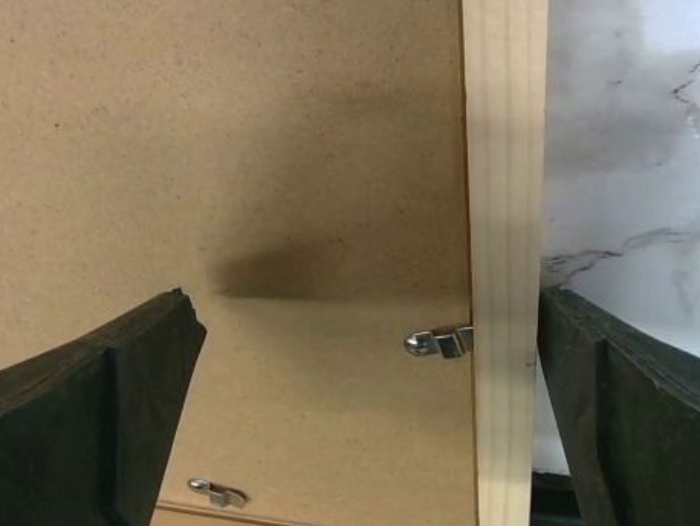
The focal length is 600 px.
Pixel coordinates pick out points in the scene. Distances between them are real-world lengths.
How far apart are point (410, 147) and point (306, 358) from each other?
6.8cm

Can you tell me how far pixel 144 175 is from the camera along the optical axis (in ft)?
0.504

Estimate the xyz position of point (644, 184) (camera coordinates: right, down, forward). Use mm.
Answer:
(65, -17, 128)

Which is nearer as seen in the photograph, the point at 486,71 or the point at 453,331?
the point at 486,71

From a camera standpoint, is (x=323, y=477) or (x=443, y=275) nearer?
(x=443, y=275)

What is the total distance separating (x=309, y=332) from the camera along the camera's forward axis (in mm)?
163

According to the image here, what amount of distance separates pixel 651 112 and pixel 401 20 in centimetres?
5.6

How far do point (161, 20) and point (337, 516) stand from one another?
15.3 cm

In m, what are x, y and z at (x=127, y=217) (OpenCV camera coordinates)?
(-0.059, -0.012, 0.162)

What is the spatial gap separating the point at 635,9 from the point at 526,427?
0.319 ft

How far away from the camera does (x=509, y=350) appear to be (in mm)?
137

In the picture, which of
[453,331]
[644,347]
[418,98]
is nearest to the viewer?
[644,347]

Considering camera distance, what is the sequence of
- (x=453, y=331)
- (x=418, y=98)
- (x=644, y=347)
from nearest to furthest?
(x=644, y=347) → (x=418, y=98) → (x=453, y=331)

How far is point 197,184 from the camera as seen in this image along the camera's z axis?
150mm

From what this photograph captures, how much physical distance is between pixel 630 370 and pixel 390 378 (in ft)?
0.259

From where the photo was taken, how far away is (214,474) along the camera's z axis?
203mm

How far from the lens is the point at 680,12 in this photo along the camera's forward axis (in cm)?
10.8

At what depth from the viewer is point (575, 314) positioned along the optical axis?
121 mm

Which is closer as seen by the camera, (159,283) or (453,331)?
(453,331)

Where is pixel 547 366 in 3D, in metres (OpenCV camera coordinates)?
(0.046, 0.024, 0.140)

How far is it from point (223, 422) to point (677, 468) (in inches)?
5.53

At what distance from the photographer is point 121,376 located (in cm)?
11.1

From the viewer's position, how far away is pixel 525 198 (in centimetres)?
11.8
